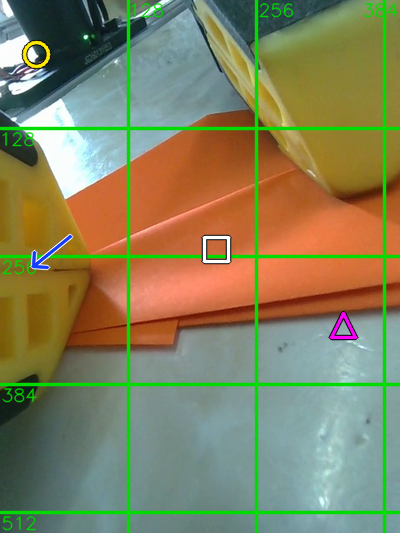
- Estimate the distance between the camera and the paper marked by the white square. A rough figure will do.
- 0.08 m
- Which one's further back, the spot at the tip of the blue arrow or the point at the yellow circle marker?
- the point at the yellow circle marker
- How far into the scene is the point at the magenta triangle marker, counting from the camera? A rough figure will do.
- 0.06 m
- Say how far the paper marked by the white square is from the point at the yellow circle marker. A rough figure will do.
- 0.33 m
